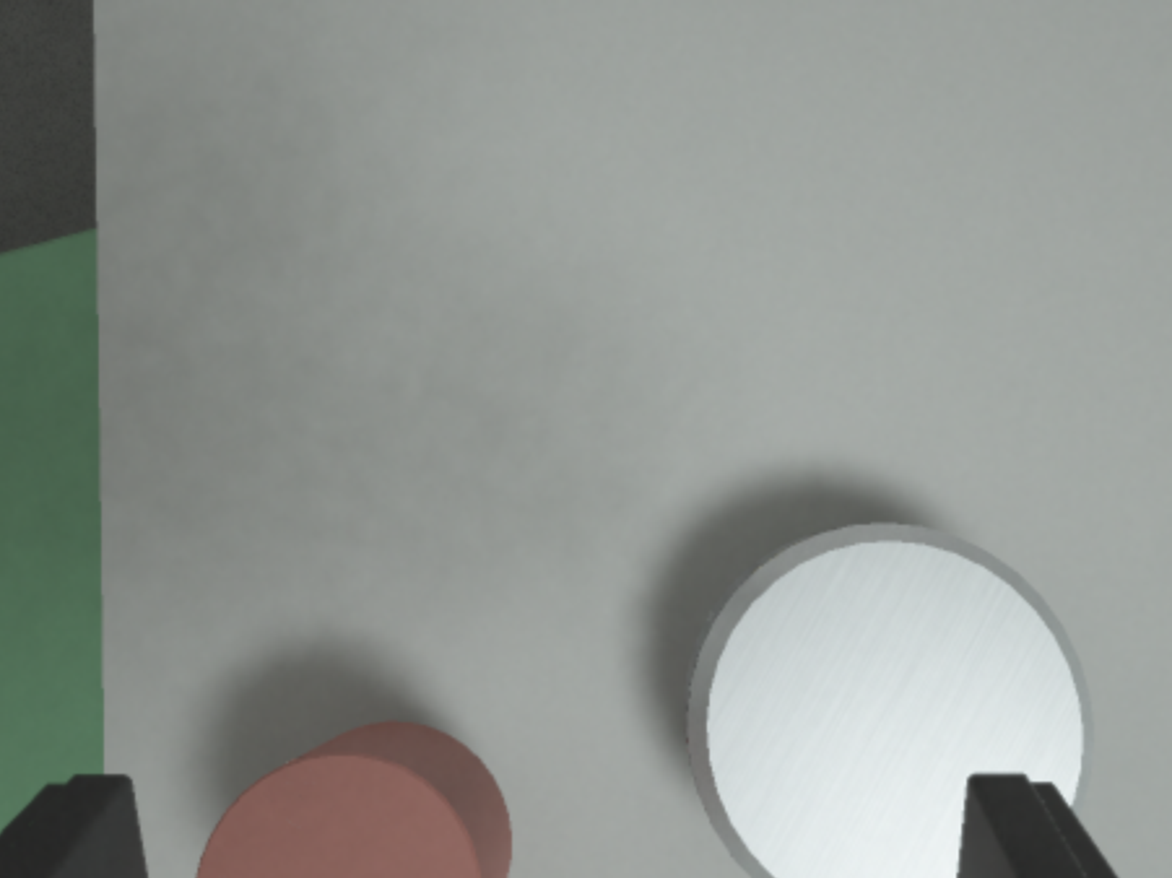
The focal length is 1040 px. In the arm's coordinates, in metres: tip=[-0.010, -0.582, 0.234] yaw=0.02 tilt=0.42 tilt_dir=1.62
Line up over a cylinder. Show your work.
Cylinder: at (359, 840)
Going straight down, the gripper lands at: (608, 691)
Error right in the picture ≈ -0.046 m
Error up in the picture ≈ -0.023 m
Picture right, in the arm's axes = (cos(yaw), sin(yaw)) = (cos(0.02), sin(0.02)) = (1.000, 0.020)
Picture up, in the arm's axes = (-sin(yaw), cos(yaw)) = (-0.020, 1.000)
Move = error right × picture right + error up × picture up = -0.046 × (1.000, 0.020) + (-0.023) × (-0.020, 1.000) = (-0.046, -0.024) m
Goal = tip + move = (-0.010, -0.582) + (-0.046, -0.024) = (-0.056, -0.606) m
Length of the move = √((-0.046)² + (-0.024)²) = 0.052 m
Lined up already (within 0.02 m)? 0.052 ≥ 0.02, so no
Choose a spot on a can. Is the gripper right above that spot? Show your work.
Can: at (877, 718)
Going straight down, the gripper lands at: (608, 691)
Error right in the picture ≈ 0.057 m
Error up in the picture ≈ -0.001 m
Picture right, in the arm's axes = (cos(yaw), sin(yaw)) = (cos(0.02), sin(0.02)) = (1.000, 0.020)
Picture up, in the arm's axes = (-sin(yaw), cos(yaw)) = (-0.020, 1.000)
Move = error right × picture right + error up × picture up = 0.057 × (1.000, 0.020) + (-0.001) × (-0.020, 1.000) = (0.057, 0.000) m
Goal = tip + move = (-0.010, -0.582) + (0.057, 0.000) = (0.047, -0.582) m
Length of the move = √(0.057² + 0.000²) = 0.057 m
Lined up (within 0.02 m)? 0.057 ≥ 0.02, so no
